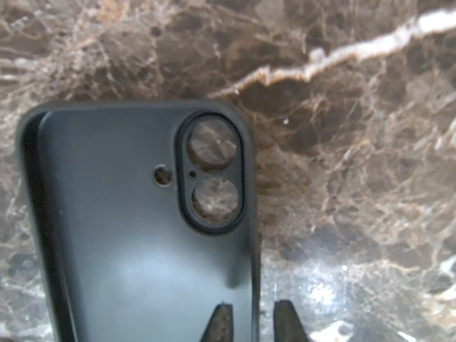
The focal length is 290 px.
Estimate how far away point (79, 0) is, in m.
0.088
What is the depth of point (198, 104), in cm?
9.2
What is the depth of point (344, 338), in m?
0.115
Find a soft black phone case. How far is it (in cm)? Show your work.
Position in the image: (142, 269)
Endpoints: (43, 264), (256, 255)
Span in the image = sqrt((256 - 43)^2 + (264 - 255)^2) = 213 px
Actual span ≈ 7.7 cm
Depth = focal length * actual span / span in the image = 290 * 7.7 / 213 = 10.5 cm
